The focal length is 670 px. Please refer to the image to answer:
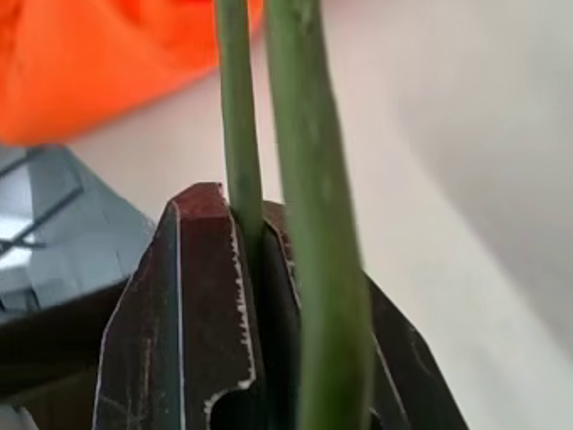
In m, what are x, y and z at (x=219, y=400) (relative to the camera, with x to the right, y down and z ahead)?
(-0.006, 0.016, 0.058)

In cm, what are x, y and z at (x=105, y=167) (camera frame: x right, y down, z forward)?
(-6.9, -1.8, 24.8)

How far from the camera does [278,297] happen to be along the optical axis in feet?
0.224

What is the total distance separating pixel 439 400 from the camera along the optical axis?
0.216 ft

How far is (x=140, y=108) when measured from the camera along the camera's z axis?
22.2cm

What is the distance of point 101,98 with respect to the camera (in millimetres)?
228

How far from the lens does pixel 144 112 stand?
0.220 m

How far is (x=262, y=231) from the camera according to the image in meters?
0.076

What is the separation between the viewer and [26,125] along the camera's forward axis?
26.6cm

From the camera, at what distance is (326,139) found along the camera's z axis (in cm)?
6.7

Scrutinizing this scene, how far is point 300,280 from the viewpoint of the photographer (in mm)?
67

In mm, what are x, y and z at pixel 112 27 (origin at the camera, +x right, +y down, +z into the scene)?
(-51, -55, 189)
